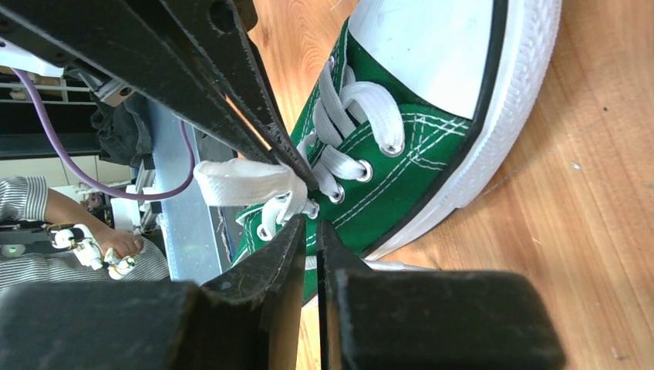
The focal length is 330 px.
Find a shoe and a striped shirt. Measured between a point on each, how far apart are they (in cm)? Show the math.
Shoe: pixel (414, 116), depth ≈ 11.9 cm
Striped shirt: pixel (23, 190), depth ≈ 78.7 cm
Difference across the image ≈ 75.5 cm
Depth difference = 78.7 - 11.9 = 66.8 cm
Straight-line distance = √(difference across the image² + depth difference²) = √(75.5² + 66.8²) = 100.8 cm
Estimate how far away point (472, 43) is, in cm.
10.1
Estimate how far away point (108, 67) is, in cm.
9.0
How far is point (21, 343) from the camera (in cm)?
3.0
